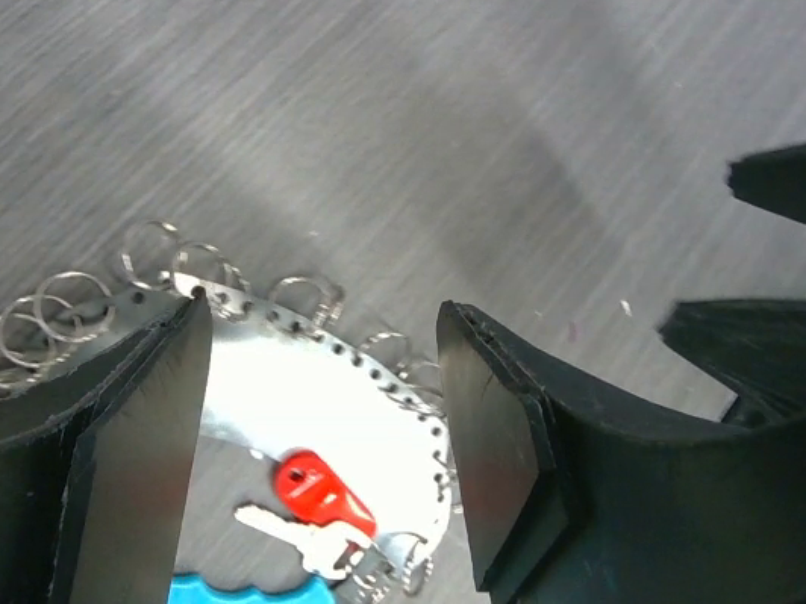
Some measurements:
Input: How far are the pincers' tips from the red key @ (311, 489) (cm)?
Output: 10
